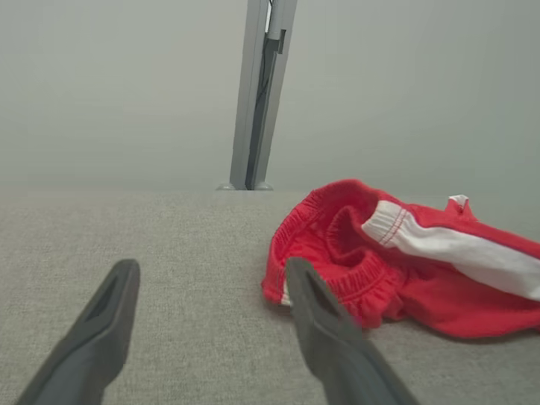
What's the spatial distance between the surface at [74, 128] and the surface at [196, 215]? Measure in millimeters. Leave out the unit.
387
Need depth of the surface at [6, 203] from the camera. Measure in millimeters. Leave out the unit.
310
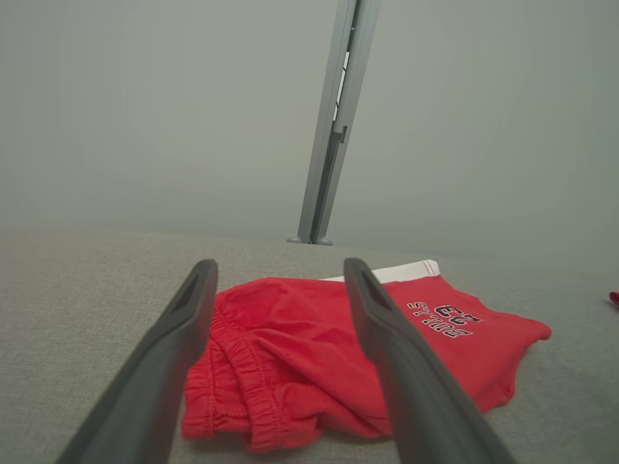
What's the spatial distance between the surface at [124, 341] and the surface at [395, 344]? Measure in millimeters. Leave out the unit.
231
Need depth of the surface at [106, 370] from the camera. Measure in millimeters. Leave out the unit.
201
